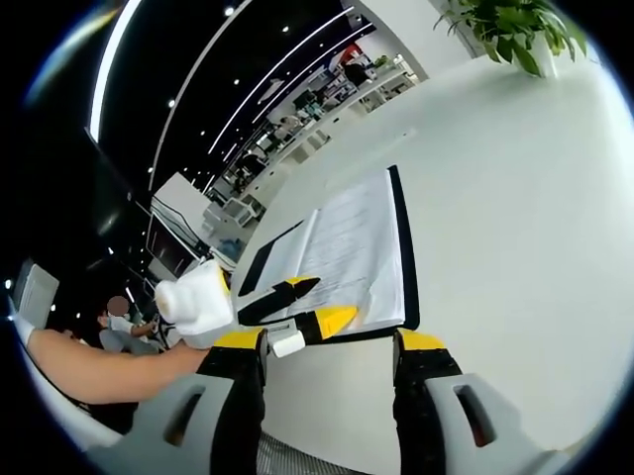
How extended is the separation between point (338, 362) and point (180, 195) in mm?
4952

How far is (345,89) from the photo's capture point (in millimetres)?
3710

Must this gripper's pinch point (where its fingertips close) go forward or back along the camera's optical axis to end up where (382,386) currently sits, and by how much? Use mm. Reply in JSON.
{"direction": "forward", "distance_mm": 23}

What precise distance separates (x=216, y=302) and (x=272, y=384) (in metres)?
0.163

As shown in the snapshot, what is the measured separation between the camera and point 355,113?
2065 millimetres

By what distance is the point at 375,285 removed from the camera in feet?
0.719

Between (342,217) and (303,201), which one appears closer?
(342,217)

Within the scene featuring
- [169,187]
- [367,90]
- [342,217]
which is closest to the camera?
[342,217]

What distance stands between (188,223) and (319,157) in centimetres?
398.6

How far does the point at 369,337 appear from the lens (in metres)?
0.195

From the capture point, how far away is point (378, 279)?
22.2 centimetres

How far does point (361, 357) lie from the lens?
0.186m

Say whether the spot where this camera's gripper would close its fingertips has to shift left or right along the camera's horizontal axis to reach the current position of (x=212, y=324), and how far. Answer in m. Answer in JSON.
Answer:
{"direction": "left", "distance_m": 0.106}

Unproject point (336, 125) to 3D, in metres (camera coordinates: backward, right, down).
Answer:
(-2.136, 0.121, -1.342)

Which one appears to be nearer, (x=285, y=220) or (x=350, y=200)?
(x=350, y=200)

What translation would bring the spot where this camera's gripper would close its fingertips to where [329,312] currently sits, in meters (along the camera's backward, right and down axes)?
(-0.080, 0.000, 0.010)

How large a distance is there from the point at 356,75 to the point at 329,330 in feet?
15.576

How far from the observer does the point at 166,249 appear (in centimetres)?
63.4

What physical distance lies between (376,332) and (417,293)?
0.186 ft

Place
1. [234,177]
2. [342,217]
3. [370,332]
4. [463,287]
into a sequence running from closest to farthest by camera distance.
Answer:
[463,287]
[370,332]
[342,217]
[234,177]

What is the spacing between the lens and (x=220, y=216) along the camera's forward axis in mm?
3511

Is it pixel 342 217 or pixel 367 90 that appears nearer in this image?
pixel 342 217

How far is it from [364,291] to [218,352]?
0.177 metres

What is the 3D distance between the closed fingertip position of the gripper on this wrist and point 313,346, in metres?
0.134

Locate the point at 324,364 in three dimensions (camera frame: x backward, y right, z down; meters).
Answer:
(-0.209, -0.002, 0.140)

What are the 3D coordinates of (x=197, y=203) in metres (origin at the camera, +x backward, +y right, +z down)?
(-3.939, -2.821, -0.852)

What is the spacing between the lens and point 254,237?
822 mm
